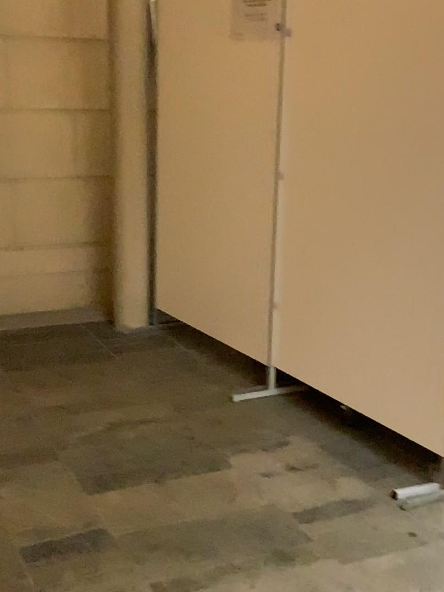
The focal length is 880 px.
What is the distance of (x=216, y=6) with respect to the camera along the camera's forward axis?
4282 millimetres

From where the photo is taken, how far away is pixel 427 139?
10.2 feet

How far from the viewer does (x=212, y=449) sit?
11.8ft

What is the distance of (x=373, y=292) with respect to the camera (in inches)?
136

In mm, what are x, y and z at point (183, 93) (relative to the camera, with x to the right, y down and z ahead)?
(-202, -1052, 4609)

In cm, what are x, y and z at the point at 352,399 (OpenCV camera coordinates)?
(55, 43, 365)

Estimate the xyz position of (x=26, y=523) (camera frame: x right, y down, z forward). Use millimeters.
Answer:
(-661, 769, 2942)

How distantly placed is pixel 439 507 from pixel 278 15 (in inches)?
84.8

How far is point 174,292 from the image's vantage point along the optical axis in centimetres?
492

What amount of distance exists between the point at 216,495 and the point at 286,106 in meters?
1.70

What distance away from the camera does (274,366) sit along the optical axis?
4.19 m

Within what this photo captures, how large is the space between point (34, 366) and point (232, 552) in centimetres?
202

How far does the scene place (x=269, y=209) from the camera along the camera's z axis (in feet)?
13.2

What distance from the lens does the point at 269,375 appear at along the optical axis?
4.33m

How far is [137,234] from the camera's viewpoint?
16.2 ft
